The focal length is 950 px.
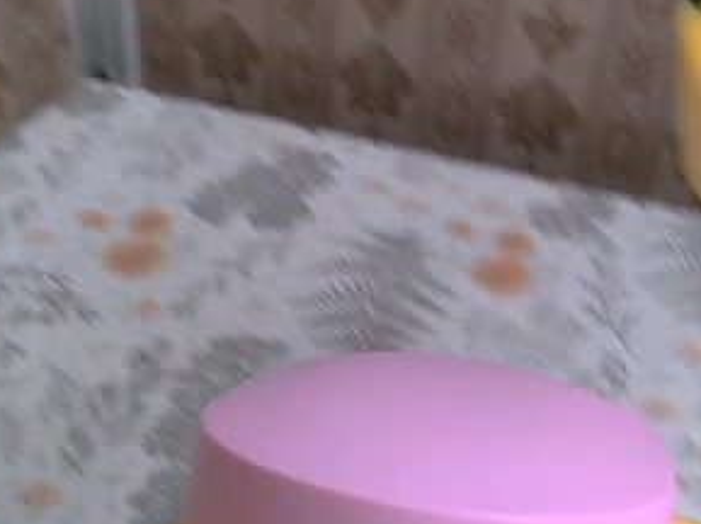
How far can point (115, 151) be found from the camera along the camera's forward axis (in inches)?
28.72

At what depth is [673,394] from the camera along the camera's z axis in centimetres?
53.1

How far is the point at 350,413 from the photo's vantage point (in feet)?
0.25

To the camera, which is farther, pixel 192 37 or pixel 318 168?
pixel 192 37

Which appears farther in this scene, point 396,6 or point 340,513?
point 396,6

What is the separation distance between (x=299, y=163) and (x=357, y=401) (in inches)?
25.63

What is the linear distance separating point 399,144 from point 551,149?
0.14 meters

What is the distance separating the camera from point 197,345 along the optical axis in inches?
21.71

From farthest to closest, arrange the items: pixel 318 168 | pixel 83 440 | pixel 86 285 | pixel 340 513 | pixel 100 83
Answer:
pixel 100 83
pixel 318 168
pixel 86 285
pixel 83 440
pixel 340 513

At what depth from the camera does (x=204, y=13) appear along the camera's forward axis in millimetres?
828

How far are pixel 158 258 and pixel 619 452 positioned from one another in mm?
563

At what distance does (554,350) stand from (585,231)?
0.442 feet

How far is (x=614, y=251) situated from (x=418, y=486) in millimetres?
610

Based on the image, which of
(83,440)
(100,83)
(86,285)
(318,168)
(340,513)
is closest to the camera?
(340,513)

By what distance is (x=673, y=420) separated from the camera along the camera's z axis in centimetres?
51.3

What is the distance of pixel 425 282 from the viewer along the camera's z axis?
0.61 m

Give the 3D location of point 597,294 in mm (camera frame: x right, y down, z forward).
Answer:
(160, 21, 604)

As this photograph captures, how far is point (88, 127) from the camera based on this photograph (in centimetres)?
75.7

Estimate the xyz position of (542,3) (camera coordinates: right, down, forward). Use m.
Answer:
(0.146, -0.197, 0.709)

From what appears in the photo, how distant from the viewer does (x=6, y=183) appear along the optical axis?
0.69m

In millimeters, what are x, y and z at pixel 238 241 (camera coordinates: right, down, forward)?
(-74, -14, 638)

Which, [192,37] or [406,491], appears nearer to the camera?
[406,491]

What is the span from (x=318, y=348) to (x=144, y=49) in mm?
439
